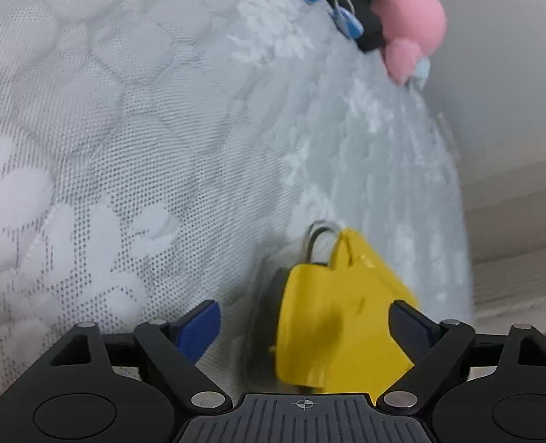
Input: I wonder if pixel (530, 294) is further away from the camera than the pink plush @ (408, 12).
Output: yep
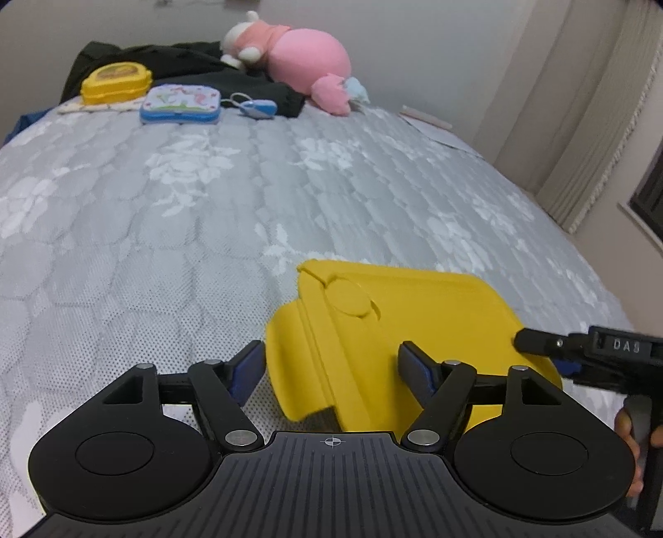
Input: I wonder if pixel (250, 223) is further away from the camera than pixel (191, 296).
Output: yep
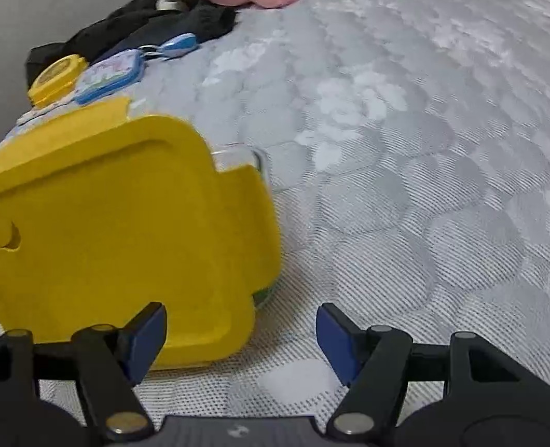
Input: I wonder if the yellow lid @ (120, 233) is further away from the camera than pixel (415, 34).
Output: nope
